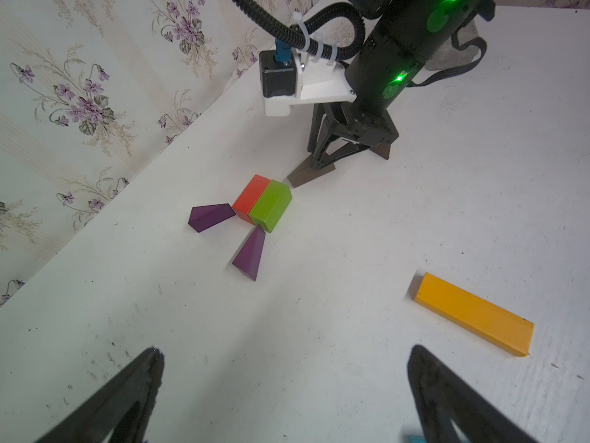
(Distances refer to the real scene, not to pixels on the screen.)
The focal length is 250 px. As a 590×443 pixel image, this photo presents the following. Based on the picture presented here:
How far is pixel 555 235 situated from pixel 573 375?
0.125 meters

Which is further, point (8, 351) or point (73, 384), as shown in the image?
point (8, 351)

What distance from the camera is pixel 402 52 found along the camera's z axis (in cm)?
21.1

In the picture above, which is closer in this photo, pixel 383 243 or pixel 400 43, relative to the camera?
pixel 400 43

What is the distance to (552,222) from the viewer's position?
0.914 feet

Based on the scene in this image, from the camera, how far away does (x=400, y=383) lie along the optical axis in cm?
23.9

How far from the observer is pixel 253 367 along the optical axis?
26.9 cm

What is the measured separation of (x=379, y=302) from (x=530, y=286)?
14.4 centimetres

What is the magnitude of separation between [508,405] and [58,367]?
497 millimetres

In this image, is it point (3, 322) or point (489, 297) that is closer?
point (489, 297)

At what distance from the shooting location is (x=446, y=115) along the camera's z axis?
0.378m

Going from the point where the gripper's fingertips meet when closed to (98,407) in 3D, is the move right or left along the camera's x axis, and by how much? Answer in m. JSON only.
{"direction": "left", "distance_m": 0.049}

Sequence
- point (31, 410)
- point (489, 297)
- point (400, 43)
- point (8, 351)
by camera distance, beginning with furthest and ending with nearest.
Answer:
1. point (8, 351)
2. point (31, 410)
3. point (489, 297)
4. point (400, 43)

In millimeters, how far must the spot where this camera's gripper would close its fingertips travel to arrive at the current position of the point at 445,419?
54

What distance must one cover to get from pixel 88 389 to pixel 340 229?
0.359 m

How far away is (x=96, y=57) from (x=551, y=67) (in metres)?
0.700

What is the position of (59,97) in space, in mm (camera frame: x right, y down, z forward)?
(-366, -180, 368)

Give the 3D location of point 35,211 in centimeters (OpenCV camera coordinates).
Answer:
(-43.0, -1.6, 39.3)

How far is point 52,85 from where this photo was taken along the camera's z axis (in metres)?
0.358

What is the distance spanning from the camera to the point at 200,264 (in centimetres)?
34.4

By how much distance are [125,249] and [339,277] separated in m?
0.334

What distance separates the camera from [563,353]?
22.8 cm

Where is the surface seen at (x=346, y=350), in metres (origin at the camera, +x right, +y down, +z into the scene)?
(0.052, 0.124, 0.260)

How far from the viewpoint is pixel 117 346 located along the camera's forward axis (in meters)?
0.311

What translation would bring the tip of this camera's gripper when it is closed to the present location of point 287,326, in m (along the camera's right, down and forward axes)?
(-0.005, 0.061, 0.186)

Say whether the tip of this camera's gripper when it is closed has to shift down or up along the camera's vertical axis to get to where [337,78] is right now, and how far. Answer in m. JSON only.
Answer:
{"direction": "up", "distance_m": 0.178}

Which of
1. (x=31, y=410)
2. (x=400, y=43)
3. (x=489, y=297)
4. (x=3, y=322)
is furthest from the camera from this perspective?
(x=3, y=322)
